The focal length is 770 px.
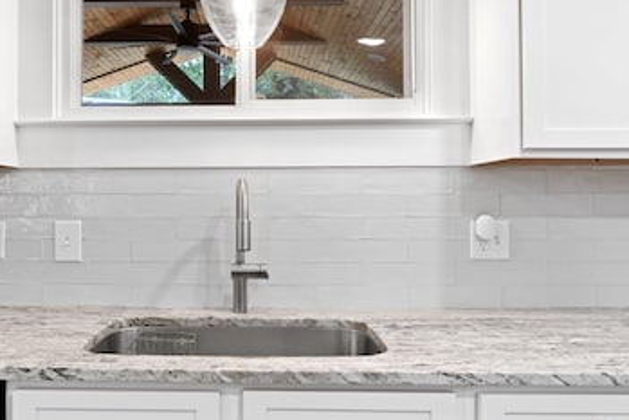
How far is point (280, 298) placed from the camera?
7.52 feet

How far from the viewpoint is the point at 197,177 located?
2.28 metres

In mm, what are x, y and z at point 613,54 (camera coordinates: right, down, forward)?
(728, -380, 1954)

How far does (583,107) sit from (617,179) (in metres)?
0.46

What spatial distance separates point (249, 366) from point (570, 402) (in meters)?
0.62

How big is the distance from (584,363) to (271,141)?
3.55 feet

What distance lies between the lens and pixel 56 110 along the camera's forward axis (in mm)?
2251

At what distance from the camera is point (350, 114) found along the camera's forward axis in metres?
2.31

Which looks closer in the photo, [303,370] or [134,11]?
[303,370]

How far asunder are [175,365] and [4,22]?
3.92ft

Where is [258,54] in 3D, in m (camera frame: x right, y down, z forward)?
(-0.17, -0.47, 2.33)

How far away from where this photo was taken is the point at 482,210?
7.63 ft

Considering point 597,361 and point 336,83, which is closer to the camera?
point 597,361

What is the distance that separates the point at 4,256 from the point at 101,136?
47 cm

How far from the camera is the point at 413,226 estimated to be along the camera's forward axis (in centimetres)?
232

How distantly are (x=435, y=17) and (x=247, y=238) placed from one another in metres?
0.87

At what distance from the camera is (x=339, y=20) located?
2354 mm

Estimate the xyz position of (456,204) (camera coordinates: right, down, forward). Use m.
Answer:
(0.42, -0.02, 2.32)

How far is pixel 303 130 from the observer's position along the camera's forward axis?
228 centimetres

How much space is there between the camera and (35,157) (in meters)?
2.23

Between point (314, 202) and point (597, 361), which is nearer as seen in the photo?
point (597, 361)
